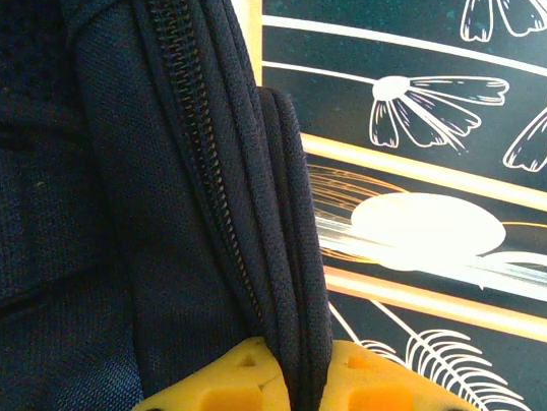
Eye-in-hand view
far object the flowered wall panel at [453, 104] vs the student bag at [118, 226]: the flowered wall panel
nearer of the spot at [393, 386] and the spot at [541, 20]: the spot at [393, 386]
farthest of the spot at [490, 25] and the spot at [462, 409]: the spot at [490, 25]
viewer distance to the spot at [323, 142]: 52.7 centimetres
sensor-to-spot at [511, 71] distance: 35.1 centimetres
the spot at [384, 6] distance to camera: 32.9 centimetres
